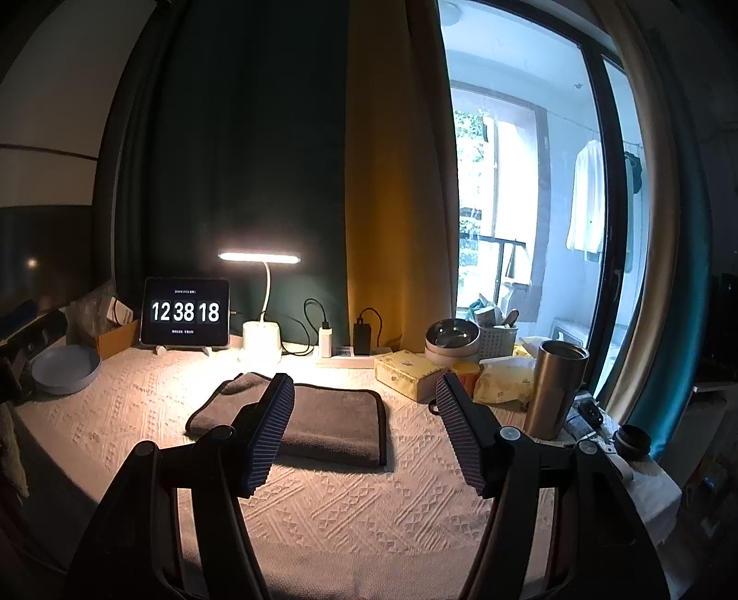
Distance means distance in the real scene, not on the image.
how far away is point 427,137 from point 238,396
Round it.
Answer: 66 centimetres
What distance separates the tablet clock from the camera? Round it.
Answer: 62 centimetres
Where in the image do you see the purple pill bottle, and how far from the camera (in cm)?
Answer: I don't see the purple pill bottle anywhere in the frame.
Where in the image can you see a steel tumbler?
Answer: 556,387
Where in the image do you see a tissue pack, and how far from the camera (in cm)?
Answer: 406,373, 52 centimetres
How far does the camera sit from the lit desk lamp? Round it.
Answer: 64 centimetres
